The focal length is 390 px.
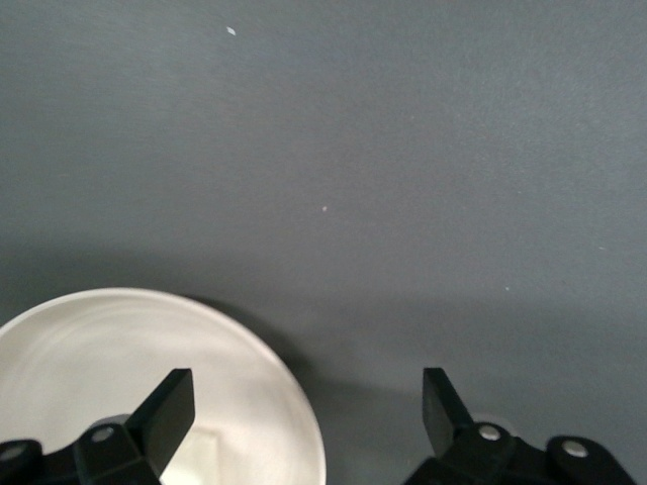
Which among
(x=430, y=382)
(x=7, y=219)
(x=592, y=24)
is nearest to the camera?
(x=430, y=382)

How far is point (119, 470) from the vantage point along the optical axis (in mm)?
87

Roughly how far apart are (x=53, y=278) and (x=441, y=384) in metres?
0.216

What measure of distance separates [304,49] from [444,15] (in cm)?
7.3

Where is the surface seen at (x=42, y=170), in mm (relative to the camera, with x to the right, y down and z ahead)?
(-155, -40, 212)

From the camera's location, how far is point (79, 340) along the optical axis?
0.717 feet

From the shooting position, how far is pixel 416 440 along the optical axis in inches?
9.08

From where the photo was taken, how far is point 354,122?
205 mm

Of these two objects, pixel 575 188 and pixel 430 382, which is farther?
pixel 575 188

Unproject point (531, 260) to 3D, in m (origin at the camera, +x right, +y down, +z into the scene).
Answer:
(0.113, 0.009, 0.214)

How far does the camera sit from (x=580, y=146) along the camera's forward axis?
0.204 meters

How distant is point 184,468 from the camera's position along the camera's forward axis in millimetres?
230

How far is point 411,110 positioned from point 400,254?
0.076m

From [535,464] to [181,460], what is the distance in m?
0.204

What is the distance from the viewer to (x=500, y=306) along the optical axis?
218mm

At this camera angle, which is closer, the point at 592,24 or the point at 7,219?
the point at 592,24

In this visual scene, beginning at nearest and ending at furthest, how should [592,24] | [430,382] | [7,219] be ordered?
1. [430,382]
2. [592,24]
3. [7,219]

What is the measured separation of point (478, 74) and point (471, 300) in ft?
0.396

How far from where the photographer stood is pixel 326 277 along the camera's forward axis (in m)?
0.218

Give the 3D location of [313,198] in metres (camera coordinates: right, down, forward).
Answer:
(-0.007, -0.025, 0.212)

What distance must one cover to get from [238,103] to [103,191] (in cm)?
8.9

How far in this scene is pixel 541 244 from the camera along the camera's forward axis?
212 mm

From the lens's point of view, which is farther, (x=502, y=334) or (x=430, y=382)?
(x=502, y=334)
